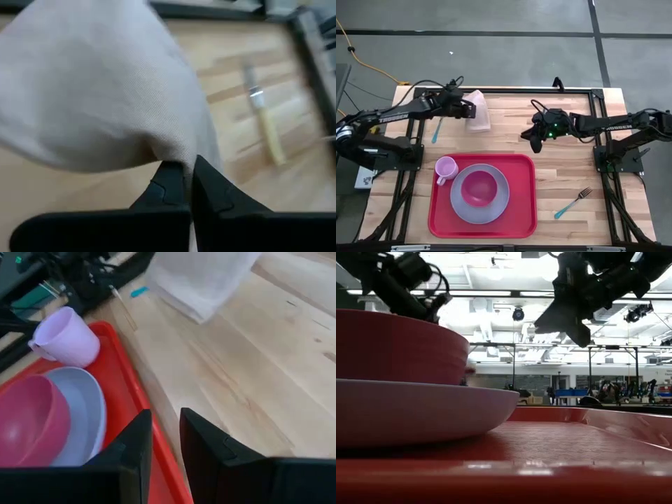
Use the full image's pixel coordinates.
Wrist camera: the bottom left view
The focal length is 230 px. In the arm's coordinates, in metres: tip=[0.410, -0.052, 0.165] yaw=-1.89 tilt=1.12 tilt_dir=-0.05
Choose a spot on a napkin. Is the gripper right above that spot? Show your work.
Napkin: at (202, 280)
Going straight down, the gripper lands at: (236, 493)
Offset right in the image ≈ 0.033 m, ignoring height (the point only appears left of the landing spot because of the viewpoint)
Offset up in the image ≈ 0.191 m
Image right, in the arm's axes = (cos(yaw), sin(yaw)) = (cos(-1.89), sin(-1.89)) = (-0.314, -0.949)
Image up, in the arm's axes = (-sin(yaw), cos(yaw)) = (0.949, -0.314)
Move = offset right × image right + offset up × image up = 0.033 × (-0.314, -0.949) + 0.191 × (0.949, -0.314) = (0.171, -0.091) m
Goal = tip + move = (0.410, -0.052) + (0.171, -0.091) = (0.581, -0.143) m
Length of the move = √(0.171² + (-0.091)²) = 0.194 m
Lined up (within 0.02 m)? 0.194 ≥ 0.02, so no
